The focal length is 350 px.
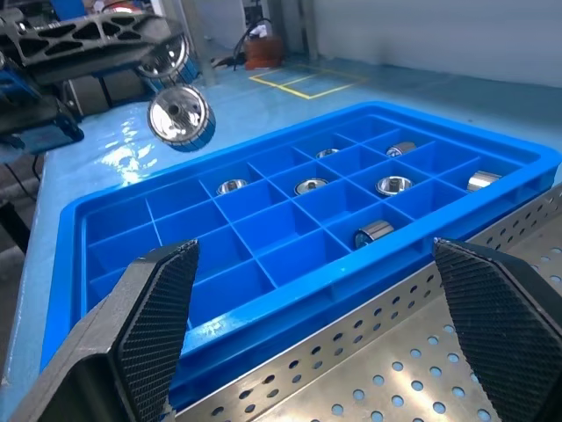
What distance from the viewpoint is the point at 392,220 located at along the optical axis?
0.278 metres

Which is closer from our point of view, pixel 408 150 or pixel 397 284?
pixel 397 284

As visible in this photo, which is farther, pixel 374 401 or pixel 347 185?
pixel 347 185

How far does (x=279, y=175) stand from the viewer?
14.29 inches

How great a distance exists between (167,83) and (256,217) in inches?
5.84

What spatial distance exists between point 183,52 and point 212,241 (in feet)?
0.523

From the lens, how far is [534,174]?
0.845ft

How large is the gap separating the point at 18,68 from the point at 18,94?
1.0cm

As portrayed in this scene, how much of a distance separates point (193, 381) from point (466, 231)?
0.664 ft

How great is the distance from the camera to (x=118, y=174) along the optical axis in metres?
0.544

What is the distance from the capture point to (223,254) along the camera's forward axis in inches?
11.78

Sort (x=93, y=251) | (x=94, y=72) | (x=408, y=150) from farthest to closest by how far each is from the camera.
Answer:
(x=408, y=150), (x=93, y=251), (x=94, y=72)

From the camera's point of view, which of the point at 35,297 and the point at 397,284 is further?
the point at 35,297

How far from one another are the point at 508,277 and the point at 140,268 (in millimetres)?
79

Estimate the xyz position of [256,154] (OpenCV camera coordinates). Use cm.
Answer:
(-2.3, -6.6, 40.1)

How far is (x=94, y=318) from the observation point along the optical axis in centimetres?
6.4

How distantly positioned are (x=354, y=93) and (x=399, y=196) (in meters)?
0.468

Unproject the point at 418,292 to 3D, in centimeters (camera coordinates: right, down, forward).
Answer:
(9.3, 5.3, 22.7)

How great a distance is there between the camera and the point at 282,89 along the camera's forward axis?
0.800 metres

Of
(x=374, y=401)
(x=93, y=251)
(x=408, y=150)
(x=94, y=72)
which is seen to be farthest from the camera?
(x=408, y=150)

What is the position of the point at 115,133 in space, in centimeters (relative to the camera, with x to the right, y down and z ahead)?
(-33.6, -16.4, 72.2)

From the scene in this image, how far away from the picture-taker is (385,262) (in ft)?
0.718

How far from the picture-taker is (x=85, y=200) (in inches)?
12.77
